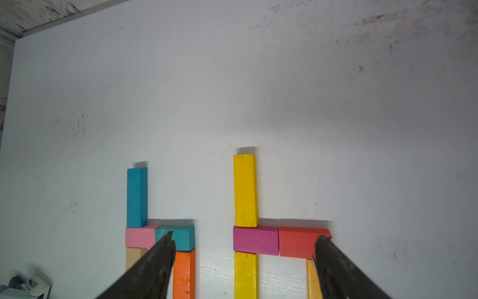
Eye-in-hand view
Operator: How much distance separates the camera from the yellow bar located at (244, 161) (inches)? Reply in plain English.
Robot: The yellow bar located at (244, 161) has a depth from the camera of 9 in.
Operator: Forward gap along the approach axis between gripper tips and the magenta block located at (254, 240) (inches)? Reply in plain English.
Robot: For the fingertips to be even with the magenta block located at (254, 240), the arm must advance 3 in.
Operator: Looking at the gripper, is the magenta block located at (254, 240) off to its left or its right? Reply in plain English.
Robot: With respect to the fingers, the magenta block located at (254, 240) is located on the right.
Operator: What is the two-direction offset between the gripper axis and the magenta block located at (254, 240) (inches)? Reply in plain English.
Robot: In the gripper frame, pointing the fingers straight at the magenta block located at (254, 240) calls for a shift of 1 in right and 4 in down.
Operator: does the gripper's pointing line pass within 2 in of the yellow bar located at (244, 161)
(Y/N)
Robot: Y
